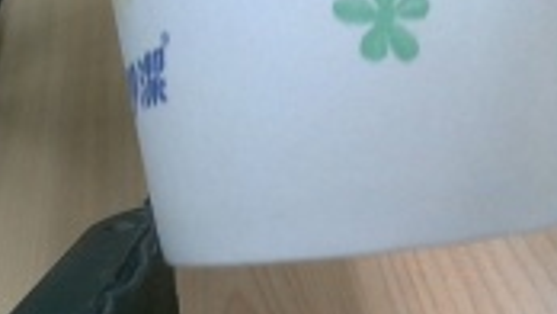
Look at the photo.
### what depth is the spot at column 273, row 123 at
0.07 m

### How far away from the viewer does the spot at column 526, row 56 sit?
0.07 m

### How far does the spot at column 145, row 104 sit from the spot at column 328, row 299?
0.16 m

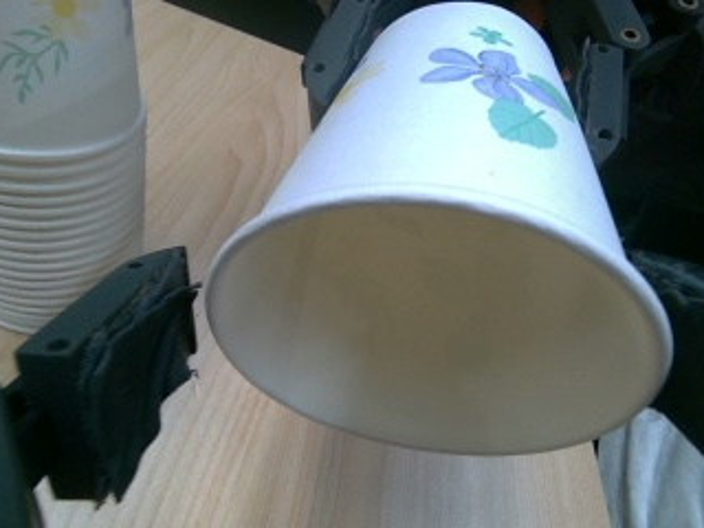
### what depth is the spot at column 698, row 460 at
0.26 m

### How far away from the viewer does the spot at column 106, row 113 sit?
0.15 m

### How far does the spot at column 152, row 80 sit from the spot at column 56, row 467?
0.36 m

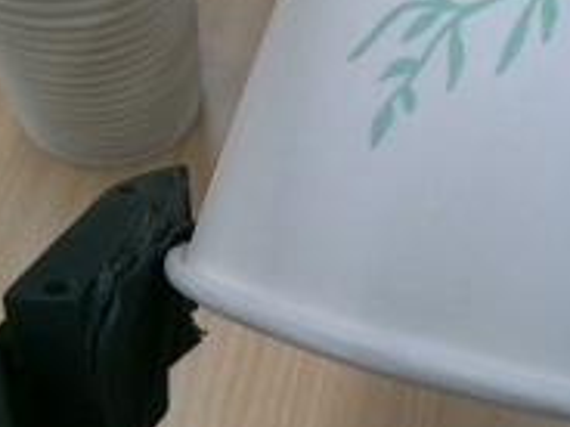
### what depth is the spot at column 218, row 413 at
0.23 m

### How far away from the viewer does the spot at column 218, row 119 sit?
0.28 m

### How far does the spot at column 51, row 41 sit from the spot at column 153, row 419?
0.14 m

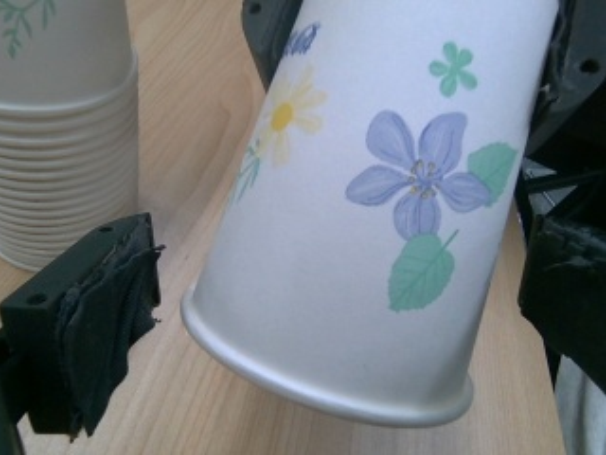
### what depth is the spot at column 91, row 72 at
0.13 m

### How far away from the viewer does the spot at column 529, row 353 sit?
0.25 m

### How far does the spot at column 529, row 353 sit from the spot at column 101, row 270?
0.26 m

